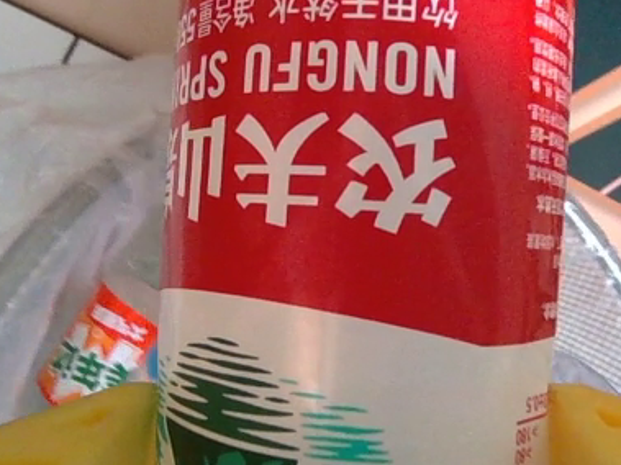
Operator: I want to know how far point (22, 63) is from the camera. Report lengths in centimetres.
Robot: 45.2 centimetres
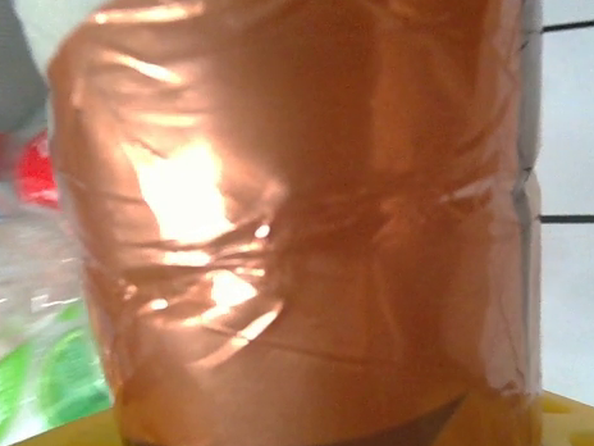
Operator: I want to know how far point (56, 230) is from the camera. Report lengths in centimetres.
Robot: 26.1 centimetres
